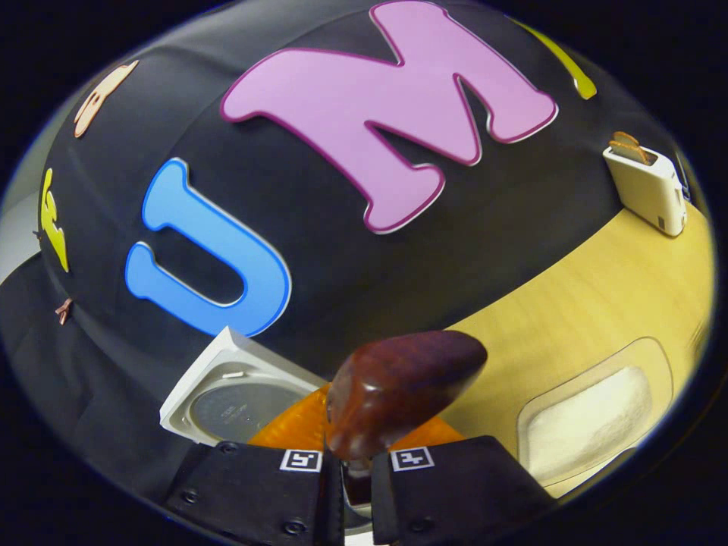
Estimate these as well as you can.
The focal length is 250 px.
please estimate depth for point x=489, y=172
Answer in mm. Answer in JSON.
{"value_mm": 265}
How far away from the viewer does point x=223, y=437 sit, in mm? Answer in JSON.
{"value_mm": 218}
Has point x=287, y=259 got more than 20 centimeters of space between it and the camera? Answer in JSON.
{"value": true}
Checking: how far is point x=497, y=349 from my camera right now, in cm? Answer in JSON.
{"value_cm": 41.0}
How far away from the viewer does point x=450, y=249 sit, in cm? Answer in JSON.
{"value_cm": 34.5}
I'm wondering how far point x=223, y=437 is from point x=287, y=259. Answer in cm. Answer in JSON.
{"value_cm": 31.1}
